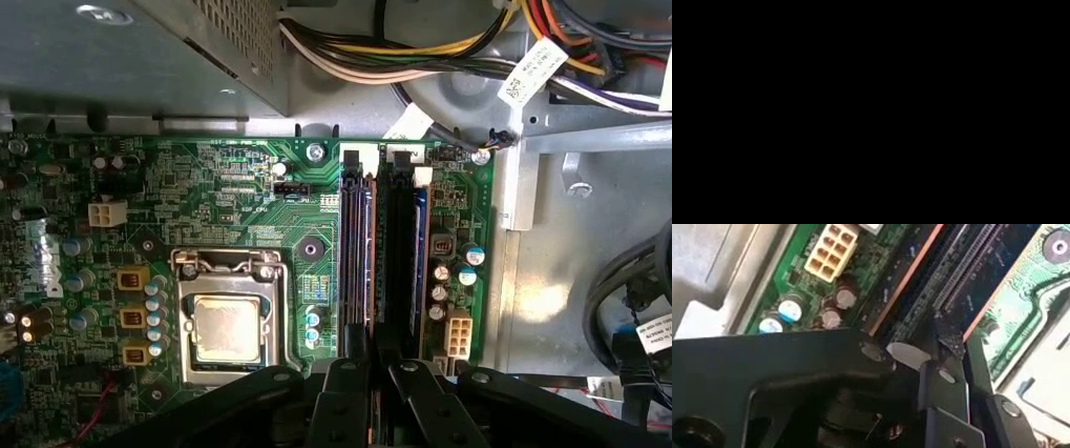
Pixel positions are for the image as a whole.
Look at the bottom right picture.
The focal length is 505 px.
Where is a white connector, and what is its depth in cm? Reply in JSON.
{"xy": [831, 249], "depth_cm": 15.9}
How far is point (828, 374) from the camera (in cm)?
9.9
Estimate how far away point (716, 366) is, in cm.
8.5
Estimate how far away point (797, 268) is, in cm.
17.2
